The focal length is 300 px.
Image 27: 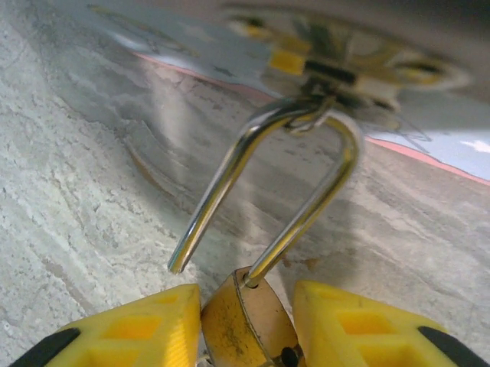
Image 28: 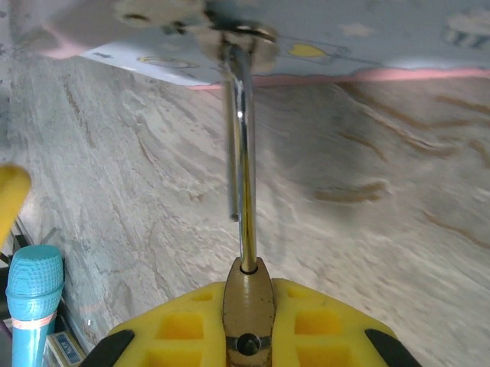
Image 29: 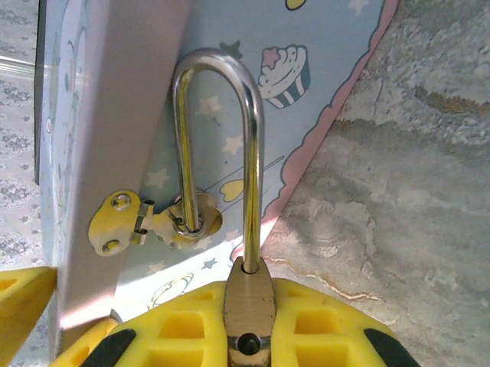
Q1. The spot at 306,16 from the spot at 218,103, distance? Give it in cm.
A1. 2.9 cm

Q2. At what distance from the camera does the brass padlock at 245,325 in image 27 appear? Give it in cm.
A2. 7.5 cm

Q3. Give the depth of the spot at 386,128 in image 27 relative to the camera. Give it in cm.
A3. 8.6 cm

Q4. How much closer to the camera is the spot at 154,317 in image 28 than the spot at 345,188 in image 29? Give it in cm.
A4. 2.7 cm

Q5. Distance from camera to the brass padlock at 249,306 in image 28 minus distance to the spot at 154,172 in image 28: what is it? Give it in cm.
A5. -11.0 cm

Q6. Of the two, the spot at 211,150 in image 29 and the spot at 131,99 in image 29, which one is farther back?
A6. the spot at 211,150 in image 29

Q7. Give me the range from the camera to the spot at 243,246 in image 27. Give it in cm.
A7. 9.8 cm

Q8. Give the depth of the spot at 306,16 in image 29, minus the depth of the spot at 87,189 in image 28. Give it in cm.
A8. -18.8 cm

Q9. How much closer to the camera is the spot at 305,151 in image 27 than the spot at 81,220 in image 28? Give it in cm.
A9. 17.7 cm

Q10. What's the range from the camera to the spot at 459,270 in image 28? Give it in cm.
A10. 7.6 cm

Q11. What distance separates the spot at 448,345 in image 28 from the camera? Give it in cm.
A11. 7.7 cm

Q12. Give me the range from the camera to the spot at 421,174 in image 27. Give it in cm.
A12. 8.4 cm

